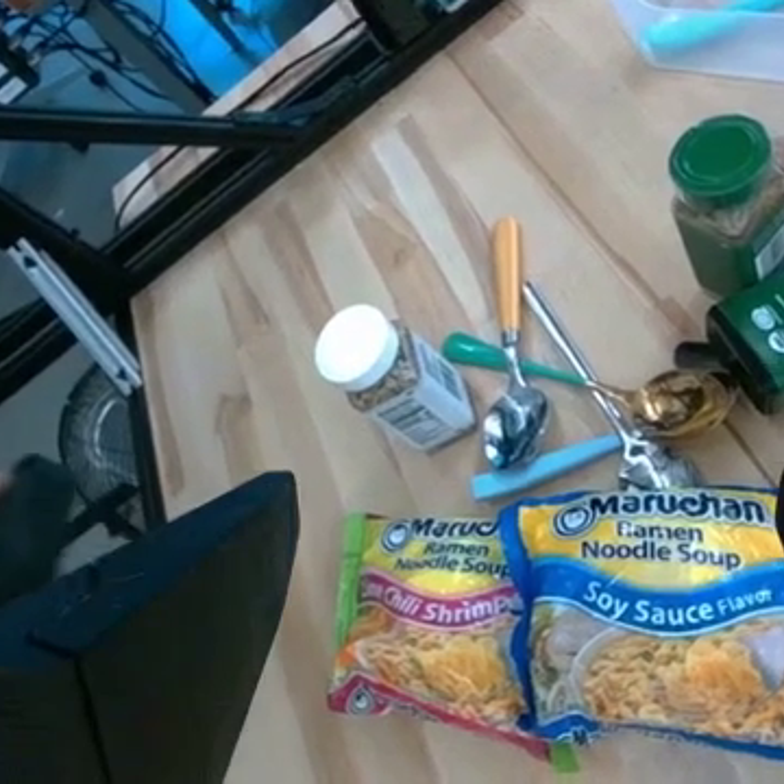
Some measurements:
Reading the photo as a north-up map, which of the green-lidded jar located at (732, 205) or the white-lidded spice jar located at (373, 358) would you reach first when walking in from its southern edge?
the white-lidded spice jar

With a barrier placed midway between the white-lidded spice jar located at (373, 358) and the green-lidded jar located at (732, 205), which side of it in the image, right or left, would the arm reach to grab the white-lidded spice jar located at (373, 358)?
left

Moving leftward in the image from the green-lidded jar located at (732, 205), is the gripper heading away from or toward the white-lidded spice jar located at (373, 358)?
toward

